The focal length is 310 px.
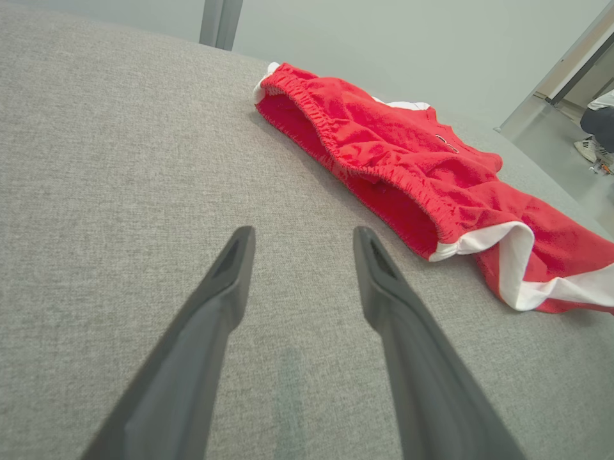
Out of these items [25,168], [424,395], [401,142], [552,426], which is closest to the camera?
[424,395]

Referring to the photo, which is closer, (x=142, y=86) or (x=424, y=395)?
(x=424, y=395)

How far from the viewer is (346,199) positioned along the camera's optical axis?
0.23m

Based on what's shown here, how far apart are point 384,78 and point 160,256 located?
0.84 meters

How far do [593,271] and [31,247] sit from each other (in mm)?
380

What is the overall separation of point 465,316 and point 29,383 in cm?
23.3

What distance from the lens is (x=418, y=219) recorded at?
222 mm

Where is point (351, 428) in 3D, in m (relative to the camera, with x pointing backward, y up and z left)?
(-0.146, -0.091, -0.020)

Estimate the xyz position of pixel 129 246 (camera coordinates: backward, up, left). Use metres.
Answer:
(-0.147, -0.008, 0.086)

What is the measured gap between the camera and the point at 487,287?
242 millimetres

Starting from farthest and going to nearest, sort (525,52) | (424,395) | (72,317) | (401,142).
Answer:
1. (525,52)
2. (401,142)
3. (72,317)
4. (424,395)

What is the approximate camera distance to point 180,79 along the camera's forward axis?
255 millimetres

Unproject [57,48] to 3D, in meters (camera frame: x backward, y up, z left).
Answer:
(-0.221, 0.140, 0.193)

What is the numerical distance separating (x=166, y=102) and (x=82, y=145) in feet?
0.25

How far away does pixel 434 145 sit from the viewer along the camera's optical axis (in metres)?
0.29

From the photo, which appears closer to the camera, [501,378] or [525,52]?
[501,378]

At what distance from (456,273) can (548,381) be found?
9.4 centimetres

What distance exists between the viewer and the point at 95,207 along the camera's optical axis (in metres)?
0.15

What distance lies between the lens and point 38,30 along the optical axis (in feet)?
0.76

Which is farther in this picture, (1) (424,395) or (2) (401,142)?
(2) (401,142)

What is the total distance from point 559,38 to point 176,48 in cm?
109.3

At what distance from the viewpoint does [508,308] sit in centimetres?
23.9

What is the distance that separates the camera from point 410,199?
226mm
